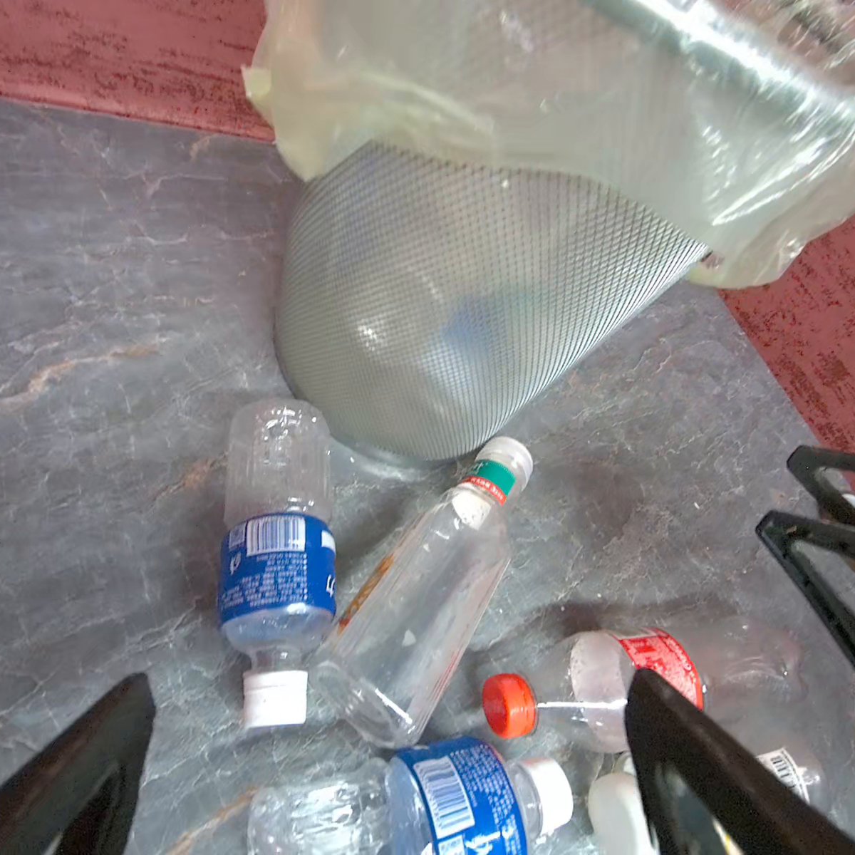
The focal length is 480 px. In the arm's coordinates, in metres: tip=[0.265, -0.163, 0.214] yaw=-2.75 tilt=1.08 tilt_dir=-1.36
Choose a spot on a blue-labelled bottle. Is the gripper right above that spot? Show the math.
Blue-labelled bottle: pixel (277, 571)
Where the gripper would land: (257, 743)
Error right in the picture ≈ -0.007 m (as if seen from straight overhead; perspective puts the point's pixel right of the landing spot)
Error up in the picture ≈ 0.067 m
Picture right, in the arm's axes = (cos(yaw), sin(yaw)) = (cos(-2.75), sin(-2.75)) = (-0.924, -0.382)
Picture up, in the arm's axes = (-sin(yaw), cos(yaw)) = (0.382, -0.924)
Move = error right * picture right + error up * picture up = -0.007 * (-0.924, -0.382) + 0.067 * (0.382, -0.924) = (0.032, -0.059) m
New position = tip + move = (0.265, -0.163) + (0.032, -0.059) = (0.297, -0.222) m
Distance to move = sqrt(0.032^2 + (-0.059)^2) = 0.067 m
Lined up (within 0.02 m)? 0.067 >= 0.02, so no
